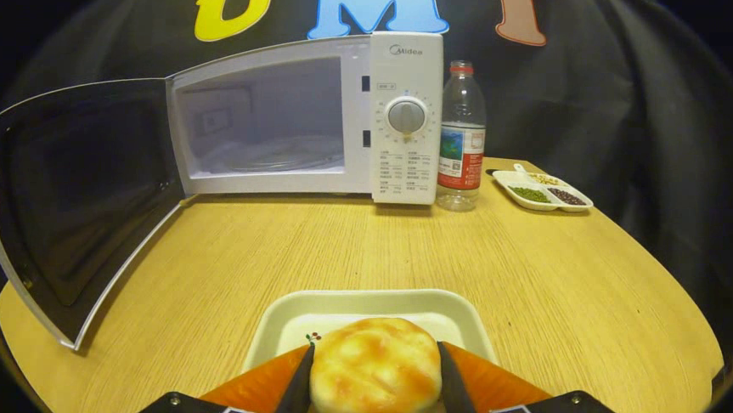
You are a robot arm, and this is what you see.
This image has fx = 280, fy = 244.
distance from camera to the white plate at column 370, row 310?
The depth is 0.190 m.
distance from camera to the spot at column 249, row 334?
The depth is 0.173 m.
distance from camera to the worktop at column 574, row 281?
The depth is 0.213 m.
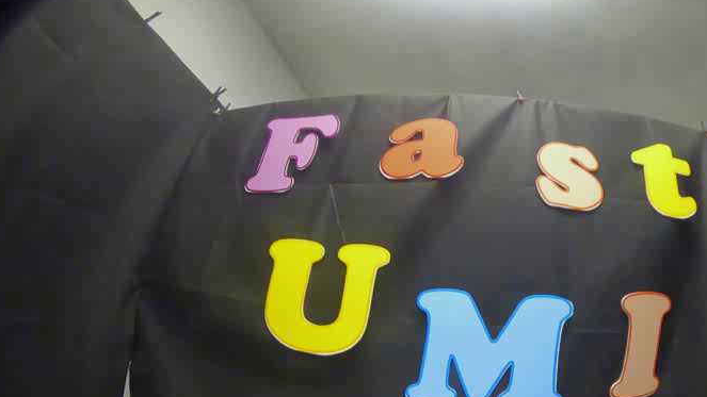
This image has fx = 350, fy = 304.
distance from camera to the spot at column 178, row 301?
The depth is 0.849 m.
distance from camera to the spot at column 405, row 27?
The depth is 1.909 m.
distance from camera to the spot at column 519, row 39?
The depth is 1.731 m.
